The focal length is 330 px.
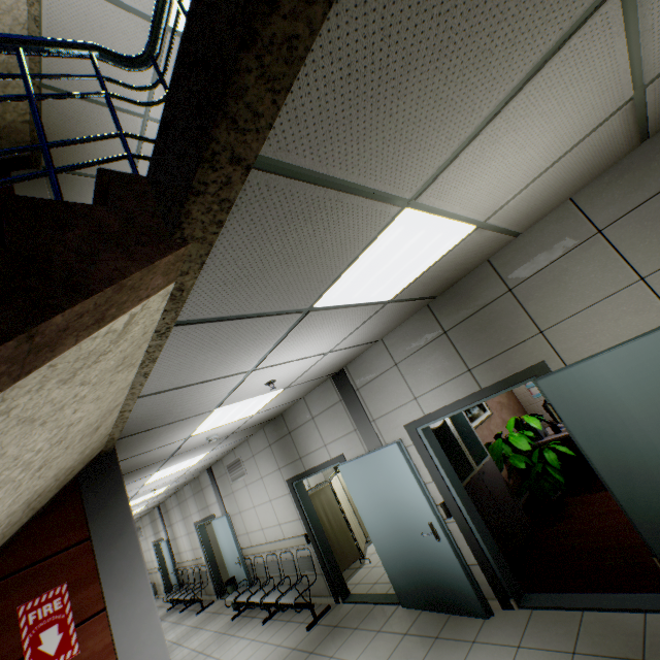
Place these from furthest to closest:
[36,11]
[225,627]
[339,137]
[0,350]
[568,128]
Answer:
1. [225,627]
2. [36,11]
3. [568,128]
4. [339,137]
5. [0,350]

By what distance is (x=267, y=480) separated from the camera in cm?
691

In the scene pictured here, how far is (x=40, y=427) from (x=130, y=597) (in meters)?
2.17

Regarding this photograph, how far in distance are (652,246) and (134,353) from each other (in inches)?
142

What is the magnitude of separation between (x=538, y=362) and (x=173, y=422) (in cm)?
365

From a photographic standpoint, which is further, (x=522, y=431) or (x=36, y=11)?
(x=522, y=431)

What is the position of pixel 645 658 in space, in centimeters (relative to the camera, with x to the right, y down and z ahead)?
(236, 246, 248)

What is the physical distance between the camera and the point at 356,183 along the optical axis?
1.39 meters

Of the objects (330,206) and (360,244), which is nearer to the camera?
(330,206)

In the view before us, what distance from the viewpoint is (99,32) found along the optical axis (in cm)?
321

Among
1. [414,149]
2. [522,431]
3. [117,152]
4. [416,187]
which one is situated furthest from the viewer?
[522,431]

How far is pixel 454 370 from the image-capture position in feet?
12.3

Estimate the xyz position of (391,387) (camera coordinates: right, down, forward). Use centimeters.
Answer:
(82, 76, 440)

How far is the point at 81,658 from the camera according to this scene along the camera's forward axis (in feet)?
7.37

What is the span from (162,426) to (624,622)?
4.50 metres

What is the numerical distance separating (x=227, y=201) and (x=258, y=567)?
8749 mm

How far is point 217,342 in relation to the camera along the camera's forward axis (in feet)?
7.07

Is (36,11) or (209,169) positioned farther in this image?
(36,11)

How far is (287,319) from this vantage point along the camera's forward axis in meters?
2.34

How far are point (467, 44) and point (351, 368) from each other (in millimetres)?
4100

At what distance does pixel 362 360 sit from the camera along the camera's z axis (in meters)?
4.70

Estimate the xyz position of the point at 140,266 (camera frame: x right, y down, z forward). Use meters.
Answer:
(-0.56, -0.19, 0.98)

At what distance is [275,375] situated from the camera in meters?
3.58
